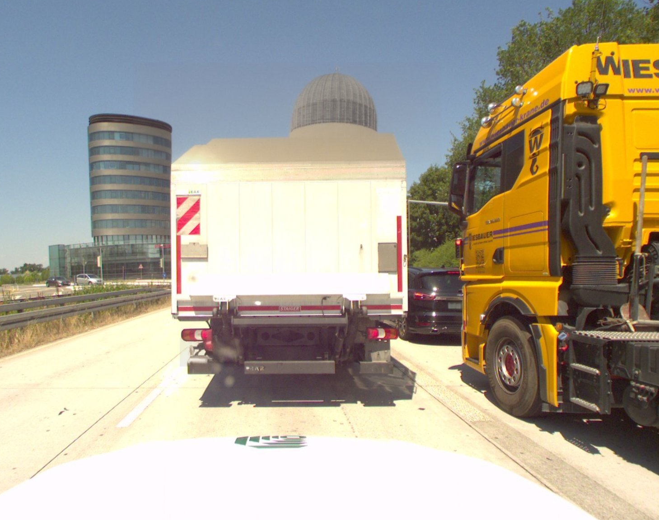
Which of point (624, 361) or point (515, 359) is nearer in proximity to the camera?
point (624, 361)

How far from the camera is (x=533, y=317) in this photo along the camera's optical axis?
4652 mm

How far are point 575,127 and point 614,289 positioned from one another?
1.48m

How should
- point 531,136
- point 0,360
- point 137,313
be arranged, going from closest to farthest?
point 531,136 < point 0,360 < point 137,313

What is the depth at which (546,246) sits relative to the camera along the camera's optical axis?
448cm

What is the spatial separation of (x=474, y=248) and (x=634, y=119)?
199 centimetres

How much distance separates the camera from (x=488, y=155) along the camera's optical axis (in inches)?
225

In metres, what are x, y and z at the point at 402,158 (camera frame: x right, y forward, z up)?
(0.73, 4.93, 1.08)

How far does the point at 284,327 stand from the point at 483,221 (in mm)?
2696

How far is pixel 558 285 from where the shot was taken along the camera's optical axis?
187 inches

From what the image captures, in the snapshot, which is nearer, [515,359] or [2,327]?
[515,359]

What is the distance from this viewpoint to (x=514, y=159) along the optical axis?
510 centimetres

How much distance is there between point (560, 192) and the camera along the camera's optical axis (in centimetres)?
436

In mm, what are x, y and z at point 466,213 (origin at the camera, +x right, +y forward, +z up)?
(1756, 6220, 608)

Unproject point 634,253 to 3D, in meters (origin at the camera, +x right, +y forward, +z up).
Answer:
(2.71, 4.48, 0.05)

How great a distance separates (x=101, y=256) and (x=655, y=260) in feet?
165

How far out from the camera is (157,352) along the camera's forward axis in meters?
8.05

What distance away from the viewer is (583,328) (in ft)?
14.4

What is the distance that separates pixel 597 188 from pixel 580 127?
57 cm

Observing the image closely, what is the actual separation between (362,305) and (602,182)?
2464 mm

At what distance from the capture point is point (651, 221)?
4.54 m

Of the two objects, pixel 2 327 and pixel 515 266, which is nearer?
pixel 515 266

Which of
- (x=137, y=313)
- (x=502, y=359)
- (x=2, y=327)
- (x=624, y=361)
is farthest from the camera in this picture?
(x=137, y=313)
